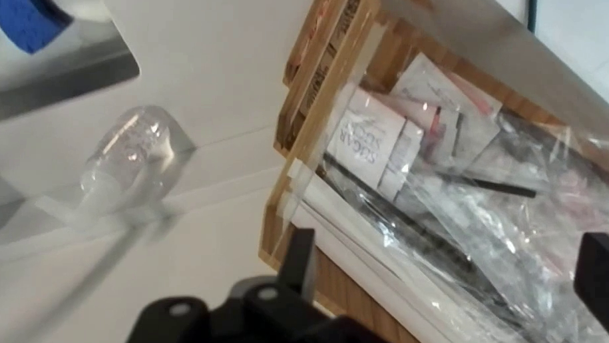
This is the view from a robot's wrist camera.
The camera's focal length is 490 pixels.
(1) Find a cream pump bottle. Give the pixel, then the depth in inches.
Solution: I don't see the cream pump bottle anywhere in the frame.
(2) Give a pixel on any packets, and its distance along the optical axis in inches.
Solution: (522, 230), 8.9 inches
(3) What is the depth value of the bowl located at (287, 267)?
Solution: I can't tell, because I don't see any bowl.
